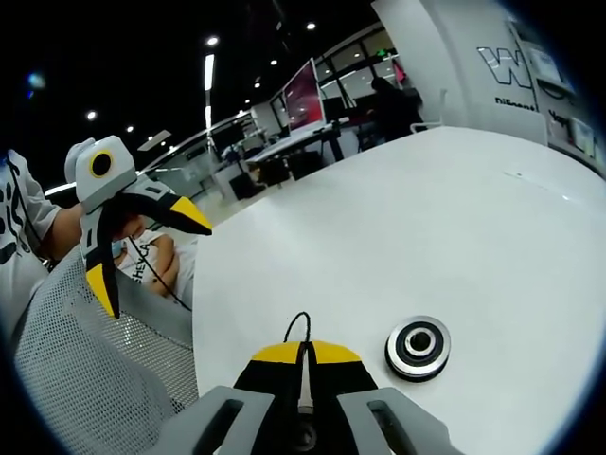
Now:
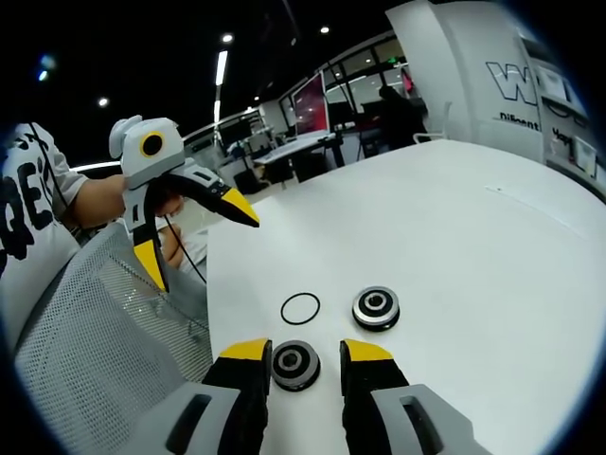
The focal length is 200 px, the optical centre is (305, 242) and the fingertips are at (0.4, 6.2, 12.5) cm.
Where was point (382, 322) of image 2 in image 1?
[427, 374]
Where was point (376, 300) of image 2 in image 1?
[421, 340]
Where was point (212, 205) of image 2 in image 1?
[165, 219]
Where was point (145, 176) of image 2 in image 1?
[99, 198]
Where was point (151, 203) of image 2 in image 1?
[107, 226]
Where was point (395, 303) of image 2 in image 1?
[446, 343]
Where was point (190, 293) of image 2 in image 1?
[170, 318]
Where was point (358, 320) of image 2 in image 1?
[394, 368]
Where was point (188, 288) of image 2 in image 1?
[165, 313]
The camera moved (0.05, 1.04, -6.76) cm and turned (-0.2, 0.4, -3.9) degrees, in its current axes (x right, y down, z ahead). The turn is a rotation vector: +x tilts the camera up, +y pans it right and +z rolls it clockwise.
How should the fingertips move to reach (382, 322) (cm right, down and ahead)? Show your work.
Match in image 1: (427, 374)
Lens distortion: too large to triangulate
Depth by eye ≈ 14.8 cm
Right of the camera ≈ 6.4 cm
Down from the camera ≈ 6.7 cm
Offset = (right, down, depth) − fingertips = (6.4, 6.7, 14.8) − (0.4, 6.2, 12.5) = (6.0, 0.5, 2.3) cm
Would the fingertips close on that exact spot? no
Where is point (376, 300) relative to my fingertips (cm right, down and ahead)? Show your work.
Match in image 1: (421, 340)
Lens distortion: too large to triangulate
Depth by eye ≈ 16.4 cm
Right of the camera ≈ 6.3 cm
Down from the camera ≈ 5.2 cm
Offset = (right, down, depth) − fingertips = (6.3, 5.2, 16.4) − (0.4, 6.2, 12.5) = (5.9, -1.0, 3.9) cm
Would the fingertips close on that exact spot? no
